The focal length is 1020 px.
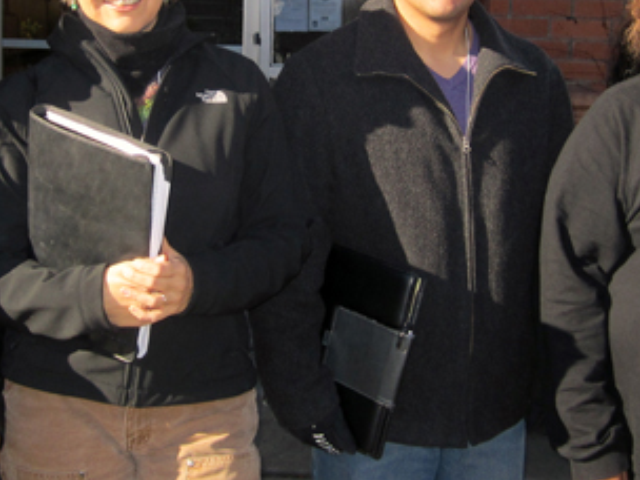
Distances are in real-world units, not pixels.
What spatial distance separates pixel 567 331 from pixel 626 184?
33 centimetres

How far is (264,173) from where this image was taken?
2143mm

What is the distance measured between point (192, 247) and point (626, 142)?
0.90 meters

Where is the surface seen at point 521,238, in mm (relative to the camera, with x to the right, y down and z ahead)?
(442, -2, 2247)

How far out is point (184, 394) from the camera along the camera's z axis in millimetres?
2050

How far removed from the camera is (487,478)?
2280 millimetres

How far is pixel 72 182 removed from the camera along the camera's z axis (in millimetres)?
1883

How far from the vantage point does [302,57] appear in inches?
90.9

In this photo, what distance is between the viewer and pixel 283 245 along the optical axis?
2.05m

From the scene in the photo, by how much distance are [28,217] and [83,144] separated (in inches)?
11.0

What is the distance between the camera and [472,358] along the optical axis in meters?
2.23

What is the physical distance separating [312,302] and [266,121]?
0.40 m

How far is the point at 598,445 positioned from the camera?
2.11m

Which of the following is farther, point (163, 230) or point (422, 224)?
point (422, 224)

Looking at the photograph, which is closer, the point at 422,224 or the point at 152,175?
the point at 152,175

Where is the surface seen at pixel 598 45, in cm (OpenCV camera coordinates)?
(129, -90, 472)

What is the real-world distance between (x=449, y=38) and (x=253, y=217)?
61cm

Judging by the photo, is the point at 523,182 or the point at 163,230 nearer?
the point at 163,230

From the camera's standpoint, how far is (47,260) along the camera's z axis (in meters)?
1.98

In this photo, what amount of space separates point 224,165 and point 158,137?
141 mm

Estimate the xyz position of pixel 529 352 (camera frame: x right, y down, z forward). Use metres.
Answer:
(0.48, 0.26, 2.33)
